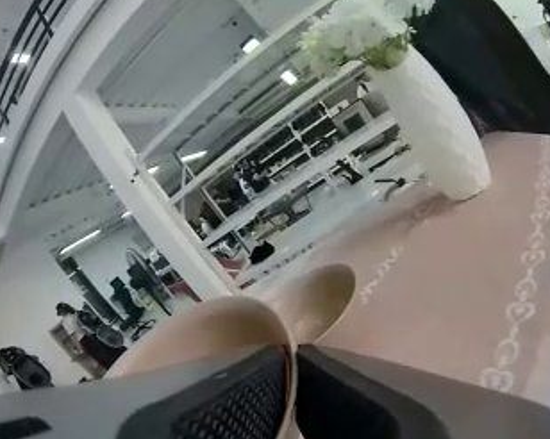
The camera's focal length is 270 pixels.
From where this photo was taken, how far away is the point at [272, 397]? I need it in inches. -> Its depth is about 3.7 in.
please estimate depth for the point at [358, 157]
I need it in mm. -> 2360 mm or so.
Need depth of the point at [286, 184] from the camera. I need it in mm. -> 1906 mm.
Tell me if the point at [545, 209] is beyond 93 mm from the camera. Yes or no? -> yes
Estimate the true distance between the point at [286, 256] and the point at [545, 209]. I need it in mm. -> Close to 1859 mm.
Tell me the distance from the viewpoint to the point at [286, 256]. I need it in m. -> The point at [286, 256] sits about 2.000 m away.
